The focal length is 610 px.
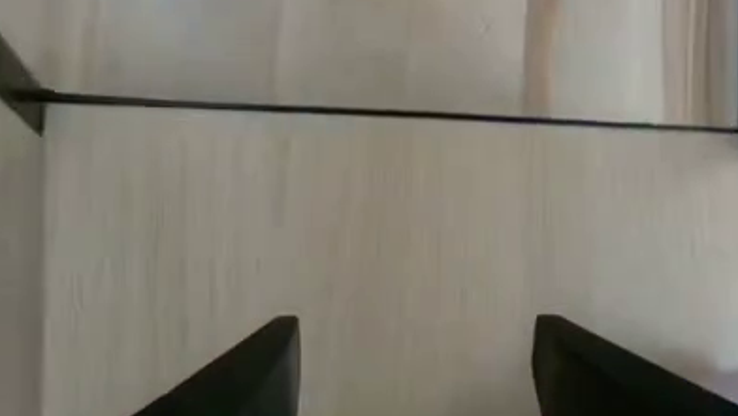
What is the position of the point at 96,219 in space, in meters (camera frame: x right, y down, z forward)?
(-0.081, 0.003, 0.182)

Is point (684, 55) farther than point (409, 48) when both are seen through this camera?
Yes

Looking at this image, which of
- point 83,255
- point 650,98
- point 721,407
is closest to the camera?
point 721,407

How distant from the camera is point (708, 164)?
235mm

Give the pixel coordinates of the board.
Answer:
(319, 219)

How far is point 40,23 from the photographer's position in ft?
0.60

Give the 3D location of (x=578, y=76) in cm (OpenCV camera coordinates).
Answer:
(7.7, -4.8, 22.8)

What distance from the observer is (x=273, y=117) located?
199mm

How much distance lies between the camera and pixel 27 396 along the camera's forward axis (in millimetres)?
173

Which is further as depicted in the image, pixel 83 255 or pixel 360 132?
pixel 360 132

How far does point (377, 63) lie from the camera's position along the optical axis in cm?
21.0

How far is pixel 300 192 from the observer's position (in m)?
0.20

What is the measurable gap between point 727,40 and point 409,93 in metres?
0.14

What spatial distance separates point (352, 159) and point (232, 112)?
4.2 centimetres

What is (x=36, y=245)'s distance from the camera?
17.7 cm

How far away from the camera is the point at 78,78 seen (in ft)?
0.60

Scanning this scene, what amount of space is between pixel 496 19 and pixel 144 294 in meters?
0.15

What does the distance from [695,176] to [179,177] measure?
0.618 ft
